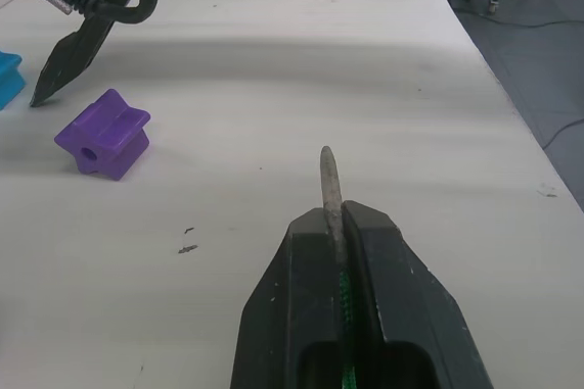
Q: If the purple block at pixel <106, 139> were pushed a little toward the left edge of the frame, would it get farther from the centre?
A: yes
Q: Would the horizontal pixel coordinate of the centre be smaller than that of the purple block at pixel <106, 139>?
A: no
